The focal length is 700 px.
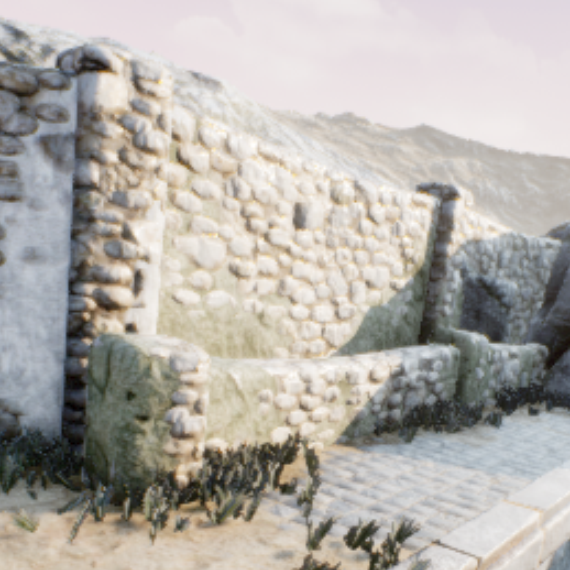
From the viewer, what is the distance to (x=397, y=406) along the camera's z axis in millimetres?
8550

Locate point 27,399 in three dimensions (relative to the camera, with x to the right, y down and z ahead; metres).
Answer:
(-2.04, 0.97, 5.91)

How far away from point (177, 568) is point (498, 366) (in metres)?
8.08

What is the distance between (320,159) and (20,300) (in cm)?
1590

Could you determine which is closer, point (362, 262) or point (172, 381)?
point (172, 381)

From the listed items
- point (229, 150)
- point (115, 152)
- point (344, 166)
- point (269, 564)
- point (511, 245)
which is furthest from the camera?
point (344, 166)

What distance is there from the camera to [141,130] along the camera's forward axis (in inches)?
234

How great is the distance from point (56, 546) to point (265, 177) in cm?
424

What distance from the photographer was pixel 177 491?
5.26 m

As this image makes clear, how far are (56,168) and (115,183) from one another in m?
0.43

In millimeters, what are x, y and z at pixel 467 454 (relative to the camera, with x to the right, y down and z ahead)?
(2109, 1951, 7725)

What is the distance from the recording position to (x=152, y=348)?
522 cm

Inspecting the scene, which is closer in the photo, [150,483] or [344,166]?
[150,483]

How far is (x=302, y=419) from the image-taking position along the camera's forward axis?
6.93 meters

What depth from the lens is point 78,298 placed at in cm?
579

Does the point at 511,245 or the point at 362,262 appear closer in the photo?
the point at 362,262

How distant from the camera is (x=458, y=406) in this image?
9.47 metres

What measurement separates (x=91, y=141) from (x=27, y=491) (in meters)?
2.62

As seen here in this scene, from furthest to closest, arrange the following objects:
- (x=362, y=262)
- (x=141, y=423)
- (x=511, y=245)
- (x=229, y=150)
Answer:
1. (x=511, y=245)
2. (x=362, y=262)
3. (x=229, y=150)
4. (x=141, y=423)

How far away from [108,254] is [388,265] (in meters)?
4.63

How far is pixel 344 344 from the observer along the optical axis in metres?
8.96

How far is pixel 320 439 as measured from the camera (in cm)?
725

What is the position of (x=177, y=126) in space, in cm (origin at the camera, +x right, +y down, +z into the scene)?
(-85, -125, 645)
